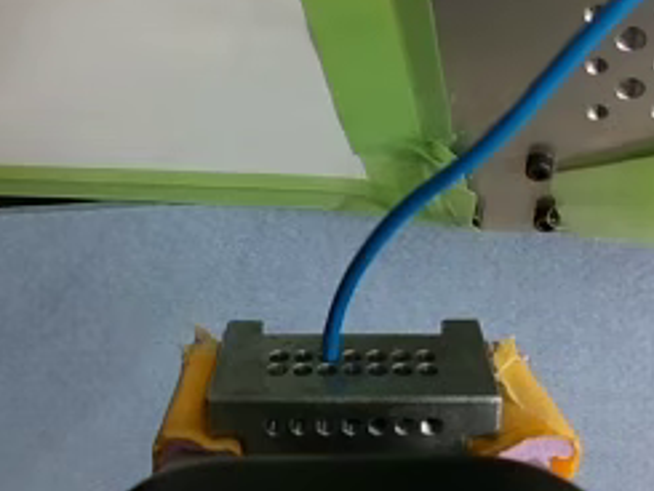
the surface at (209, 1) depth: 0.286 m.
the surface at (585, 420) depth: 0.466 m.
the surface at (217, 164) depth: 0.364 m.
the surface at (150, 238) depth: 0.424 m.
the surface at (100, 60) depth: 0.328 m.
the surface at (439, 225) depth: 0.384 m.
